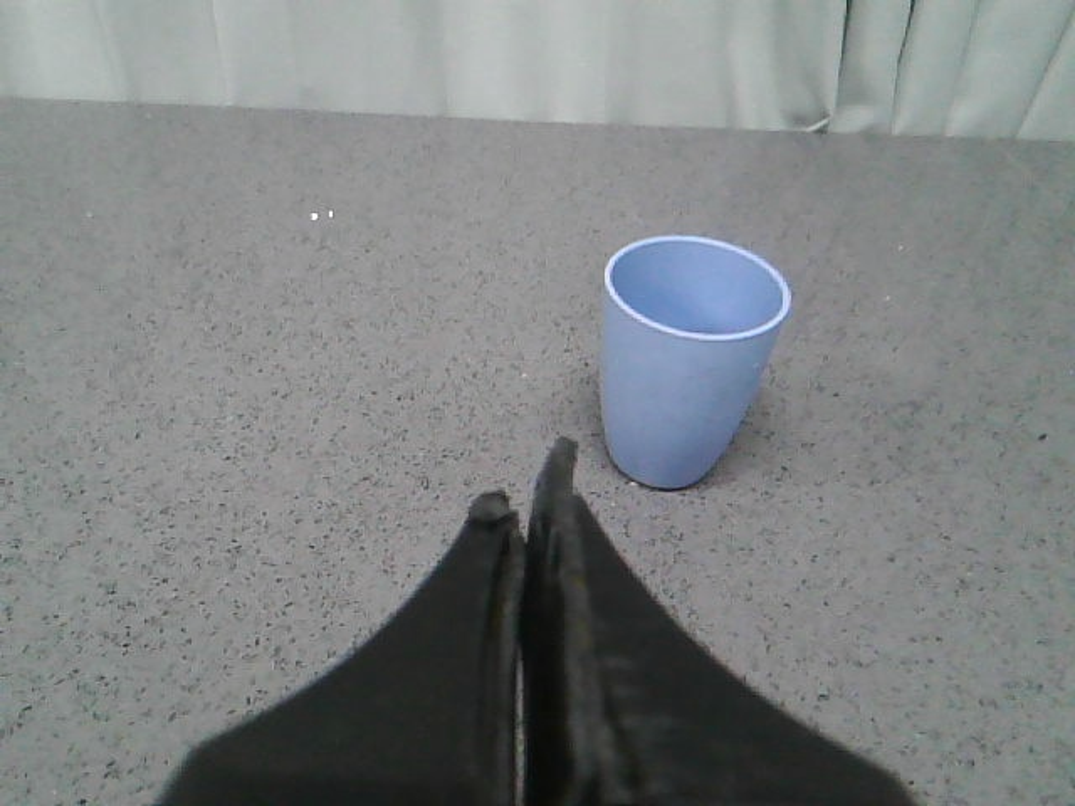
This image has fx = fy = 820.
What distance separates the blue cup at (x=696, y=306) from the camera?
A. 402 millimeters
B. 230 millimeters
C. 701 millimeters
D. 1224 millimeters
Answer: A.
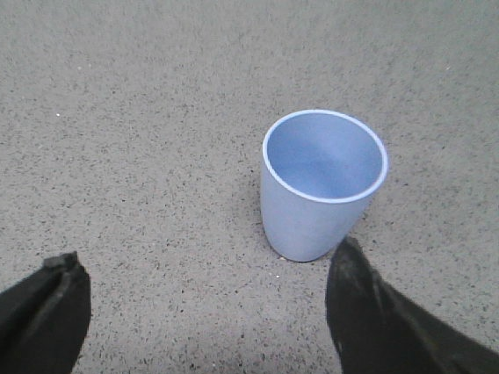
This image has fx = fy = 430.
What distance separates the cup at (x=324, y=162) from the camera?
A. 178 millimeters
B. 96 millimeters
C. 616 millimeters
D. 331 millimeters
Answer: D.
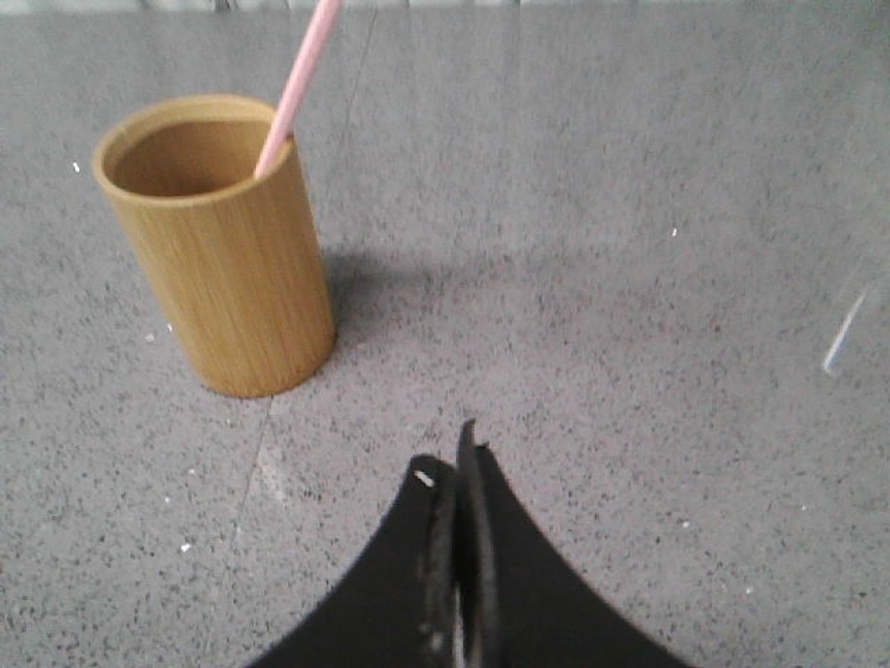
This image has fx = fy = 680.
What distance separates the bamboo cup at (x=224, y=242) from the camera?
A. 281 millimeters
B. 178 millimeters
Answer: A.
